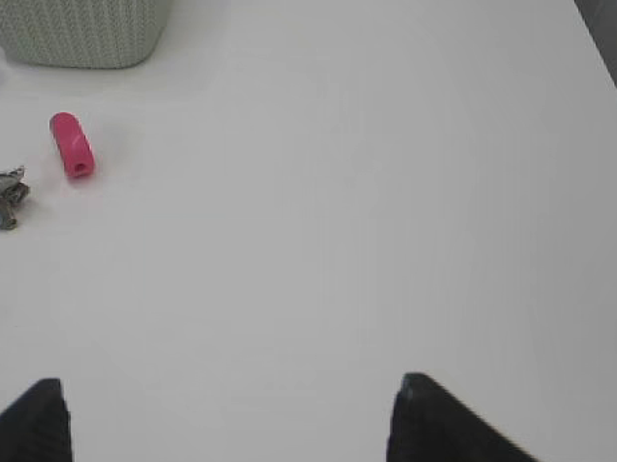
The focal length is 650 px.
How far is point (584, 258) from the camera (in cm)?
41.4
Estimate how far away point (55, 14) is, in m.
0.466
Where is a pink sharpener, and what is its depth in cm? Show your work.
Pixel: (71, 146)
Edge pixels: (62, 113), (84, 179)
Span in the image = √((84 - 62)² + (179 - 113)²) = 70 px
Actual span ≈ 4.5 cm
Depth = focal length × actual span / span in the image = 650 × 4.5 / 70 = 41.8 cm
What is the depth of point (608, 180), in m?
0.454
